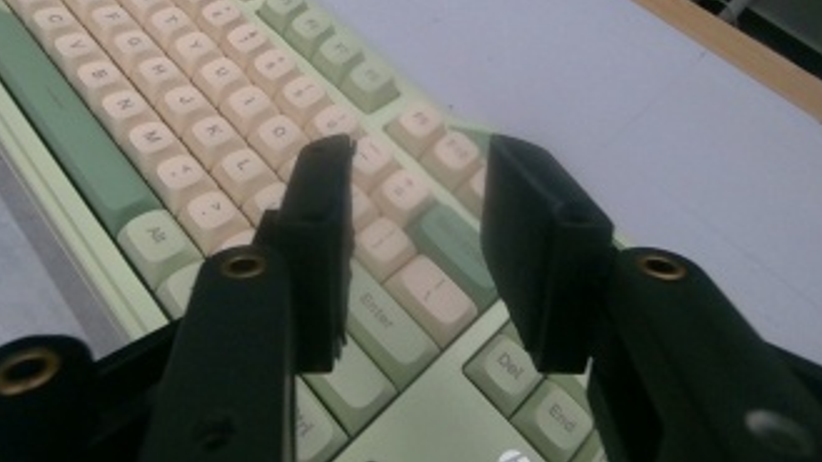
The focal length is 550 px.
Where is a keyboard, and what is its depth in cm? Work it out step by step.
Position in the image: (153, 68)
Endpoints: (127, 335), (369, 48)
Apparent span = sqrt((369 - 127)^2 + (335 - 48)^2) = 375 px
Actual span ≈ 14.2 cm
Depth = focal length * actual span / apparent span = 550 * 14.2 / 375 = 20.8 cm
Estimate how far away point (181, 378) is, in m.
0.054
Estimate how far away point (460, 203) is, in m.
0.198
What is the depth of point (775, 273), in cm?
25.0
